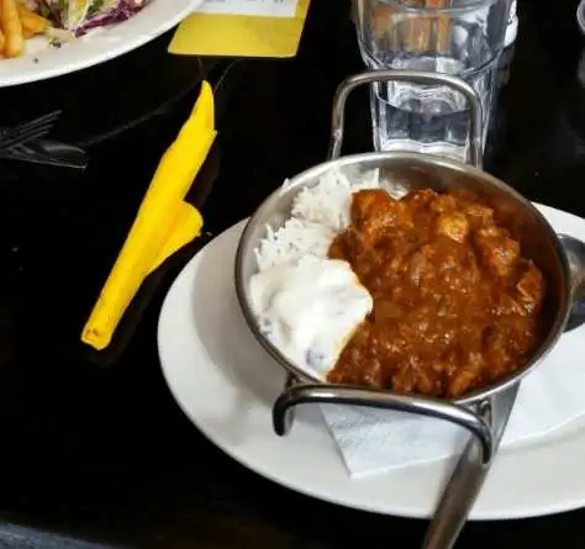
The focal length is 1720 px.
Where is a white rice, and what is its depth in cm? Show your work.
Pixel: (314, 218)
Edge pixels: (259, 269), (378, 170)
Size in the image = √((378 − 259)² + (269 − 170)²) = 155 px
Actual size ≈ 7.9 cm
Distance from the camera = focal length × actual size / size in the image = 1720 × 7.9 / 155 = 87.7 cm
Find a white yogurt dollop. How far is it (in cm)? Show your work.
Pixel: (310, 309)
Edge pixels: (261, 272), (348, 339)
Size in the image = √((348 − 261)² + (339 − 272)²) = 110 px
Actual size ≈ 5.3 cm
Distance from the camera = focal length × actual size / size in the image = 1720 × 5.3 / 110 = 82.9 cm
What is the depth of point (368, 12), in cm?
100.5
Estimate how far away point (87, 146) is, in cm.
104.7
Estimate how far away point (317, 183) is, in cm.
89.9
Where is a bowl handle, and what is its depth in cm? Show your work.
Pixel: (384, 404)
Edge pixels: (280, 394), (488, 423)
Size in the image = √((488 − 280)² + (423 − 394)²) = 210 px
Actual size ≈ 9.1 cm
Distance from the camera = focal length × actual size / size in the image = 1720 × 9.1 / 210 = 74.5 cm
